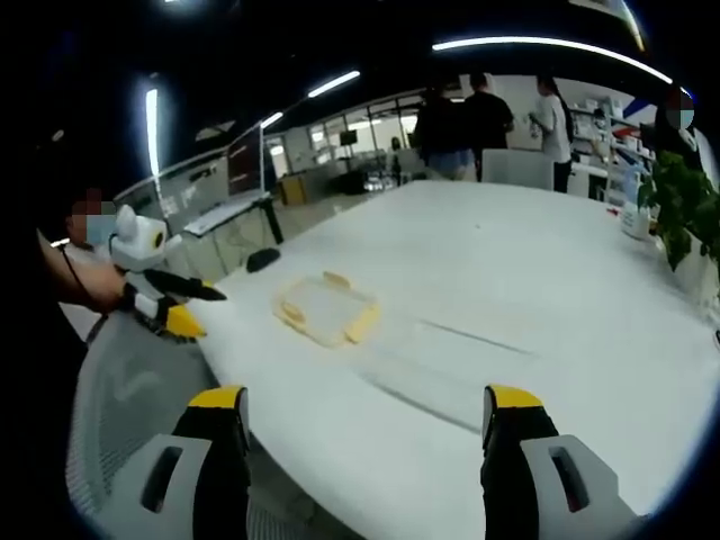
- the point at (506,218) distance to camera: 56.4 cm
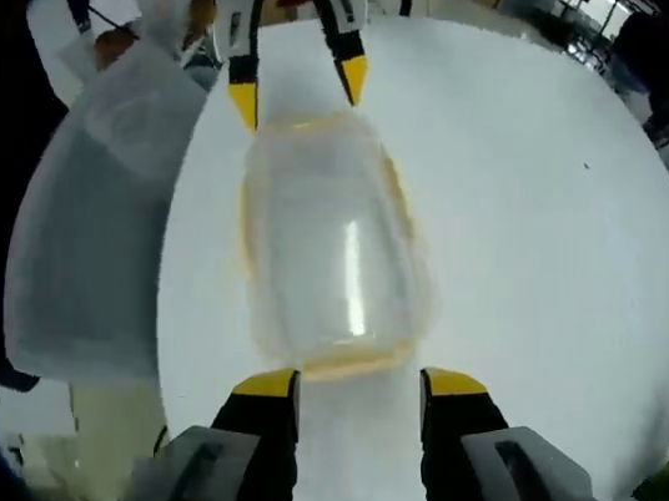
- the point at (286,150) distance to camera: 28.5 cm
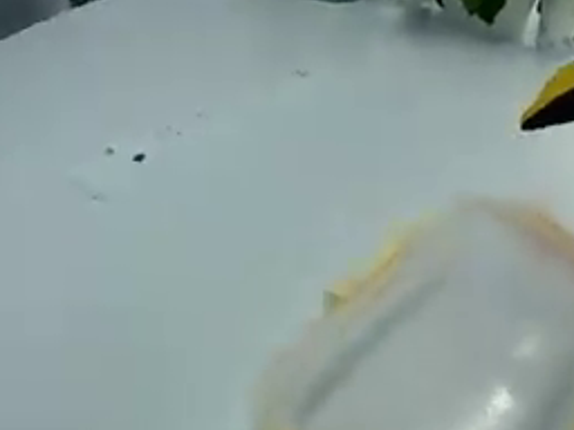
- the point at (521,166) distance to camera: 38.4 cm
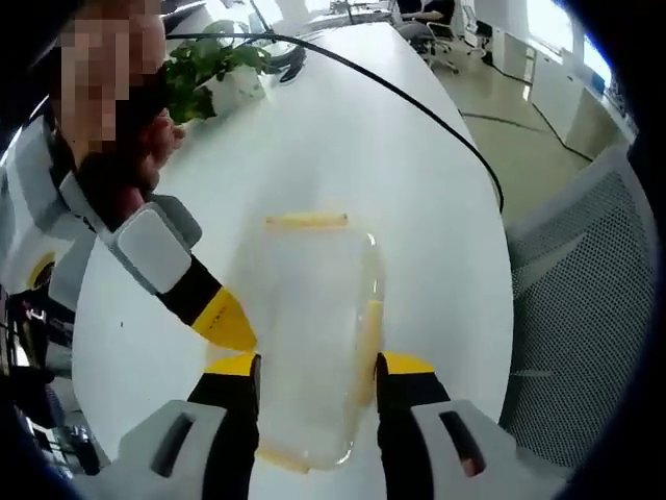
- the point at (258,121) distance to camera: 42.2 cm
